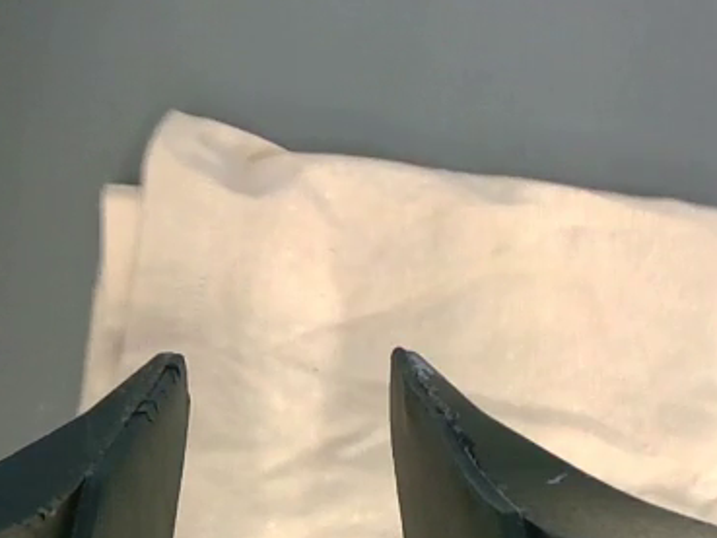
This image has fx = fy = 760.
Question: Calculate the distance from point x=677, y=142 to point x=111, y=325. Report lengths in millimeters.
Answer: 193 millimeters

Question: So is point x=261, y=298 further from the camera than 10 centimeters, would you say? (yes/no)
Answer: Yes

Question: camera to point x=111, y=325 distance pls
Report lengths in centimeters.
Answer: 23.2 centimeters

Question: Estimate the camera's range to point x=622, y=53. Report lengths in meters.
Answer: 0.261 meters

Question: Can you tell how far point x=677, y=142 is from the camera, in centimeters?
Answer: 26.1 centimeters

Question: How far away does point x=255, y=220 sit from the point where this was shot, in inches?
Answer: 9.0 inches

